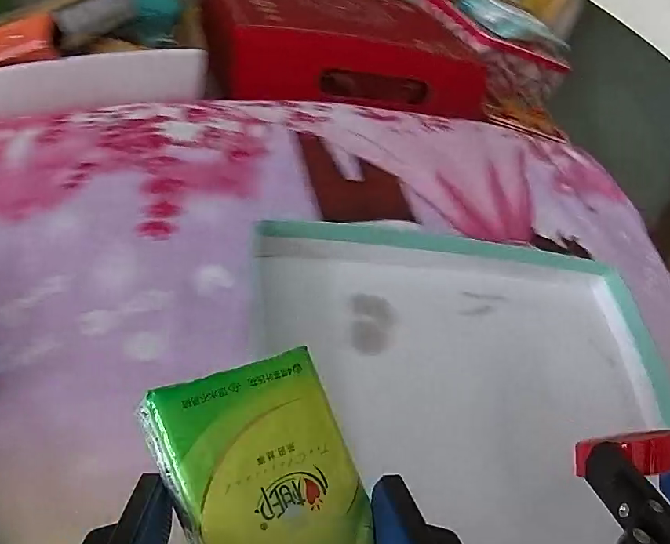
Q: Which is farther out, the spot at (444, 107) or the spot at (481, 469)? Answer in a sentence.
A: The spot at (444, 107) is deeper.
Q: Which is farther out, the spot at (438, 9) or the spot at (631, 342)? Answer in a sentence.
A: The spot at (438, 9) is deeper.
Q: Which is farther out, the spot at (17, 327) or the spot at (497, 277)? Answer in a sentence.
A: The spot at (497, 277) is deeper.
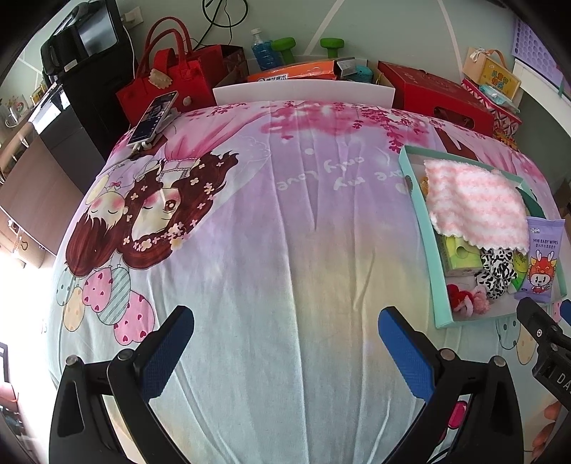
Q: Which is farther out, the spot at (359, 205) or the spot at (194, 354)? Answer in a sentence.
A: The spot at (359, 205) is deeper.
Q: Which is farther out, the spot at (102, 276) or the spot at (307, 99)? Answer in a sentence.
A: The spot at (307, 99) is deeper.
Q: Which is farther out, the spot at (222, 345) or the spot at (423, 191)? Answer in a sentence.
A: The spot at (423, 191) is deeper.
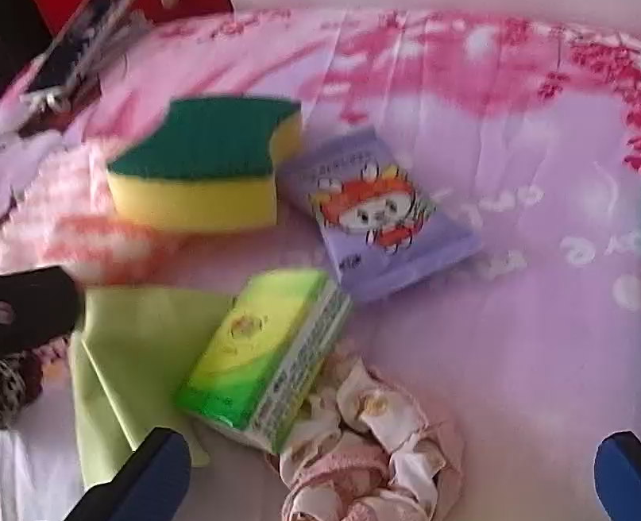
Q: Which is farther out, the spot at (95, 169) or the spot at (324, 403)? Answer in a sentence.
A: The spot at (95, 169) is deeper.
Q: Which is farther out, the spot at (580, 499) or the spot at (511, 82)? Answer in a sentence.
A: The spot at (511, 82) is deeper.
